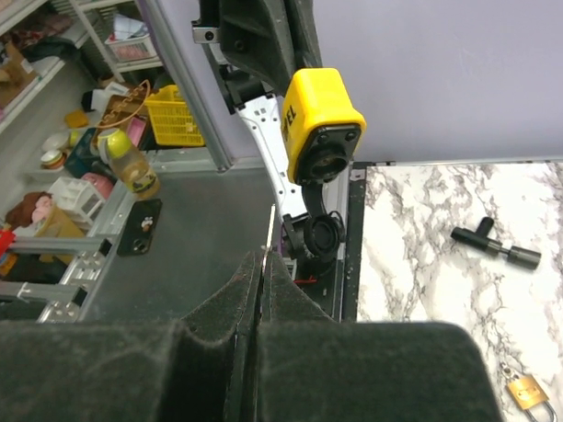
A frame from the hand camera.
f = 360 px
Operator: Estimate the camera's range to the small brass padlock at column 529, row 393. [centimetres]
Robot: 44.7 cm
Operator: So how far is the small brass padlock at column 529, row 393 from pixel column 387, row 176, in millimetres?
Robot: 432 mm
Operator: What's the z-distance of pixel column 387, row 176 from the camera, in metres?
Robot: 0.742 m
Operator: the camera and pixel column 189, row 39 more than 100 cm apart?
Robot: No
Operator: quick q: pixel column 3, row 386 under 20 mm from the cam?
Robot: No
